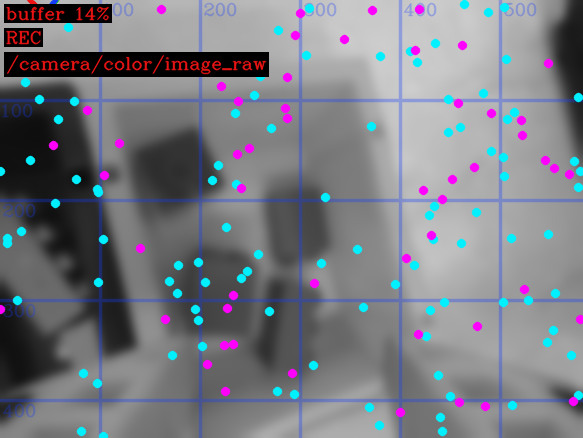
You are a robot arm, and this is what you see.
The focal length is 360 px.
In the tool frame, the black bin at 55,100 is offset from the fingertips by 3 inches to the left, 2 inches up and 2 inches forward.
